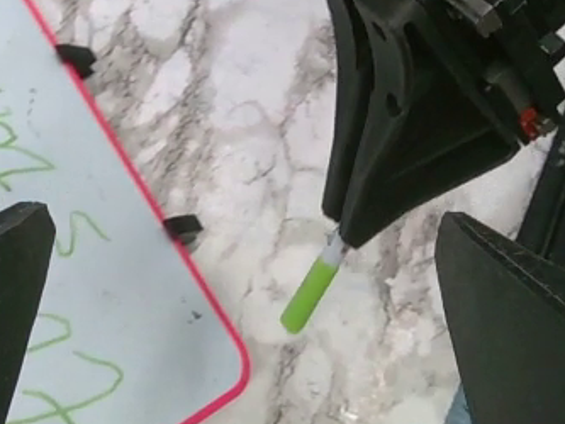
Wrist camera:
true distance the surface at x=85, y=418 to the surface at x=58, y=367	3 centimetres
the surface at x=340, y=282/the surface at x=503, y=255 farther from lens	The surface at x=340, y=282
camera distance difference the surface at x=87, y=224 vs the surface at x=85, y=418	6 centimetres
